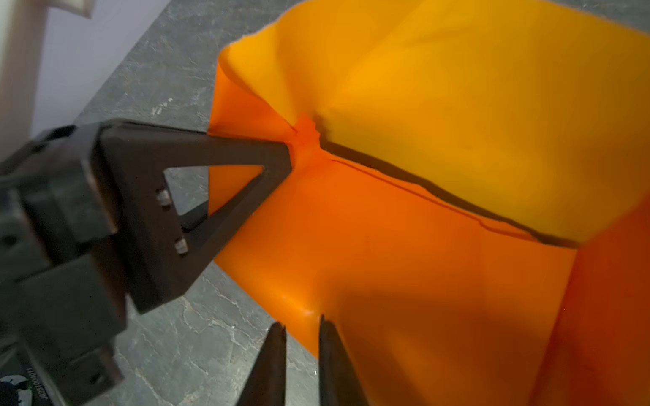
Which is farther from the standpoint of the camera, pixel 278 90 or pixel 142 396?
pixel 142 396

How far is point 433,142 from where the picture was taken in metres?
0.130

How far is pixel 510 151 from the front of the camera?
11.4 centimetres

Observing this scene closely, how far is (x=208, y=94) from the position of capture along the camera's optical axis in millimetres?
365

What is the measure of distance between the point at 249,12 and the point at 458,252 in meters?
0.428

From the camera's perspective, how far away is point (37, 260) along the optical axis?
6.8 cm

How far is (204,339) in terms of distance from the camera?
0.886 feet

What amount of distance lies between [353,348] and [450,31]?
10.9cm

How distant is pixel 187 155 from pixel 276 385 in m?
0.082

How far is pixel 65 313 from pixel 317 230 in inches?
3.77

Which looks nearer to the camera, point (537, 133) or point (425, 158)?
point (537, 133)

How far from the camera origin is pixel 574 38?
0.074m

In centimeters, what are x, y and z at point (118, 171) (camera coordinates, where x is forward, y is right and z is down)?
(9.2, -7.1, -1.0)

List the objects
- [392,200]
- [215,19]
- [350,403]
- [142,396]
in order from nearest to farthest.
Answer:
[350,403]
[392,200]
[142,396]
[215,19]

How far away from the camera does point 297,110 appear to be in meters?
0.146

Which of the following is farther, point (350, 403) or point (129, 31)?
point (129, 31)

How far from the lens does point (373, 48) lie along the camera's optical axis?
108mm

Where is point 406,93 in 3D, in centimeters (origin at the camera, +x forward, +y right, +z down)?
(11.8, 3.3, -4.3)

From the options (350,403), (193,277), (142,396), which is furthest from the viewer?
(142,396)

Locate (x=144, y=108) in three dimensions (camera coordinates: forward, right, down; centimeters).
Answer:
(38.9, -26.8, -13.1)

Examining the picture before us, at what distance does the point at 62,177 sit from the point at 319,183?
108 mm

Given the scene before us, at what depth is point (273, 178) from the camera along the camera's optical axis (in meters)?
0.145

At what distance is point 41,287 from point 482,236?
15.6cm
